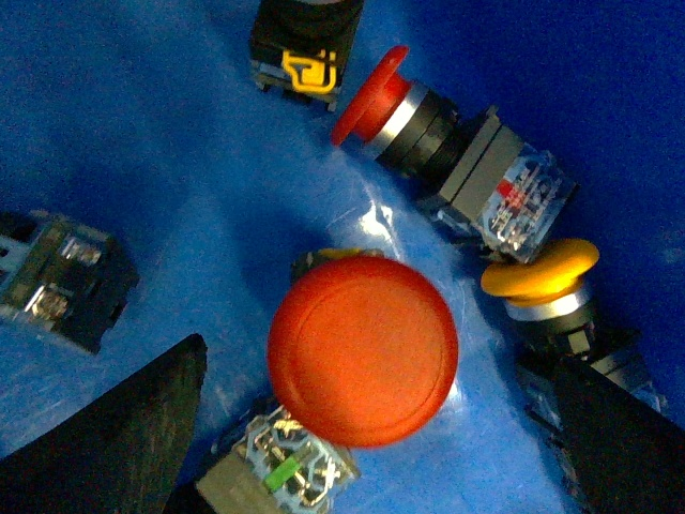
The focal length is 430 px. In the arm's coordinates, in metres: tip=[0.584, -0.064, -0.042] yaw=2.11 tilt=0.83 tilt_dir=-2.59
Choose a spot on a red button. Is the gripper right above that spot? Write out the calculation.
Red button: at (363, 348)
Going straight down, the gripper lands at: (379, 353)
Gap right in the picture: about -0.005 m
Gap up in the picture: about -0.001 m
Picture right, in the arm's axes = (cos(yaw), sin(yaw)) = (cos(2.11), sin(2.11)) = (-0.513, 0.858)
Picture up, in the arm's axes = (-sin(yaw), cos(yaw)) = (-0.858, -0.513)
Move = gap right * picture right + gap up * picture up = -0.005 * (-0.513, 0.858) + (-0.001) * (-0.858, -0.513) = (0.003, -0.004) m
Goal = tip + move = (0.584, -0.064) + (0.003, -0.004) = (0.587, -0.068) m
Length of the move = sqrt(0.003^2 + (-0.004)^2) = 0.005 m
Lined up (within 0.02 m)? 0.005 < 0.02, so yes
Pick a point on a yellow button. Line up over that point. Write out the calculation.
Yellow button: at (541, 269)
Going straight down, the gripper lands at: (379, 353)
Gap right in the picture: about 0.053 m
Gap up in the picture: about 0.029 m
Picture right, in the arm's axes = (cos(yaw), sin(yaw)) = (cos(2.11), sin(2.11)) = (-0.513, 0.858)
Picture up, in the arm's axes = (-sin(yaw), cos(yaw)) = (-0.858, -0.513)
Move = gap right * picture right + gap up * picture up = 0.053 * (-0.513, 0.858) + 0.029 * (-0.858, -0.513) = (-0.052, 0.031) m
Goal = tip + move = (0.584, -0.064) + (-0.052, 0.031) = (0.532, -0.033) m
Length of the move = sqrt((-0.052)^2 + 0.031^2) = 0.061 m
Lined up to begin with (within 0.02 m)? 0.061 >= 0.02, so no
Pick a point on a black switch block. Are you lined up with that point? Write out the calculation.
Black switch block: at (300, 49)
Going straight down, the gripper lands at: (379, 353)
Gap right in the picture: about -0.022 m
Gap up in the picture: about 0.082 m
Picture right, in the arm's axes = (cos(yaw), sin(yaw)) = (cos(2.11), sin(2.11)) = (-0.513, 0.858)
Picture up, in the arm's axes = (-sin(yaw), cos(yaw)) = (-0.858, -0.513)
Move = gap right * picture right + gap up * picture up = -0.022 * (-0.513, 0.858) + 0.082 * (-0.858, -0.513) = (-0.059, -0.061) m
Goal = tip + move = (0.584, -0.064) + (-0.059, -0.061) = (0.525, -0.125) m
Length of the move = sqrt((-0.059)^2 + (-0.061)^2) = 0.085 m
Lined up (within 0.02 m)? 0.085 >= 0.02, so no
